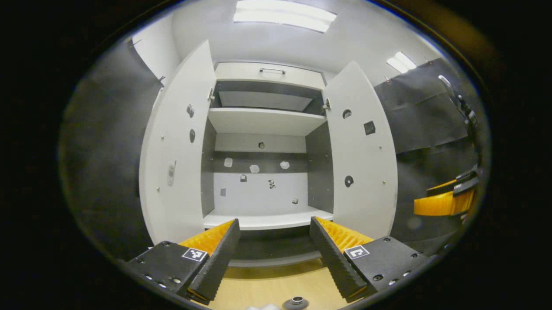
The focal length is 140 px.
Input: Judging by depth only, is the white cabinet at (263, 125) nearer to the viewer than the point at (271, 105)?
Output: Yes.
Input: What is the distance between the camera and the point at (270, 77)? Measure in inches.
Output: 19.1 in.
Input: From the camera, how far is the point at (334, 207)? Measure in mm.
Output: 440 mm.
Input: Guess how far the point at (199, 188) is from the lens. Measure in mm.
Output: 351 mm.
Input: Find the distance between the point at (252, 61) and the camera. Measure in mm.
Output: 488 mm.
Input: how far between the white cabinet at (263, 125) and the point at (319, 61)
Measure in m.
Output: 0.854 m.
